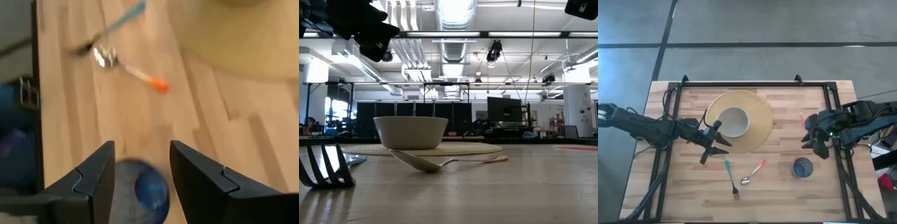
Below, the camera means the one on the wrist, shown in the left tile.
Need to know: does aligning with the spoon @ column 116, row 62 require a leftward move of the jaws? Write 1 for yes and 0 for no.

1

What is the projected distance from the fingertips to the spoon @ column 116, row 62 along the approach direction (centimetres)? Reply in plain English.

Projected onto the approach axis, the distance from the fingertips to the spoon @ column 116, row 62 comes to 34.1 centimetres.

